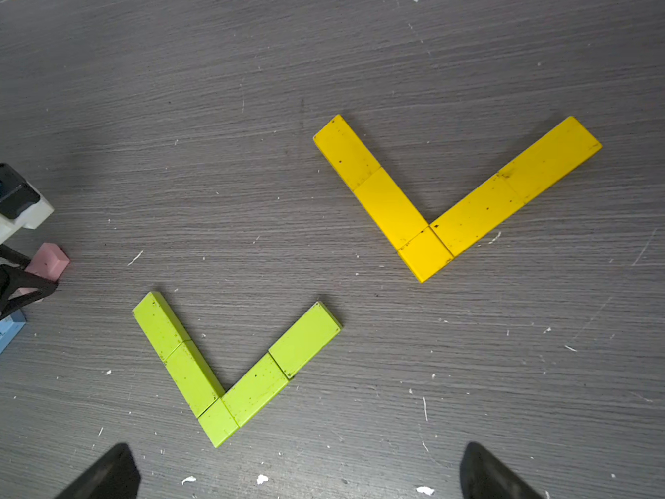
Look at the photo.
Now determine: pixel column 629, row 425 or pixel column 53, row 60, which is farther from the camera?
Pixel column 53, row 60
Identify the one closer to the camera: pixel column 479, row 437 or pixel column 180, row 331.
Pixel column 479, row 437
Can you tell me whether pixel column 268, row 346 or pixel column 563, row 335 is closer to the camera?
Pixel column 563, row 335
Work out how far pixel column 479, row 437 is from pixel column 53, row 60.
625 millimetres
